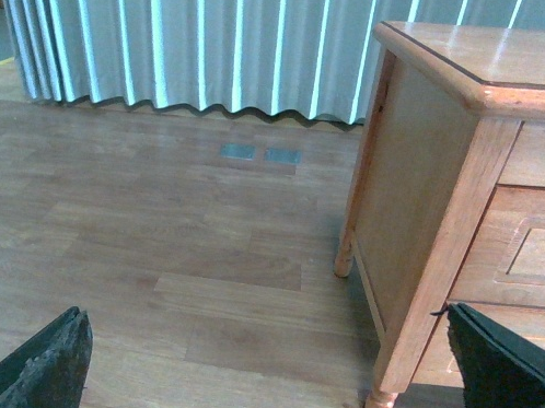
Which way must you shift to be aligned with the drawer at pixel (x=541, y=156): left or right? Tell me briefly.
My answer: right.
Should the TCP slide left or right to align with the wooden nightstand? Tell me briefly.
The answer is right.
Tell me the along-axis distance from the gripper's tips to the drawer at pixel (x=541, y=156). Tell me briefly.
Around 11.9 inches to go.
What's the depth of the wooden nightstand in this frame? Tell me briefly.
That's 17.3 inches.
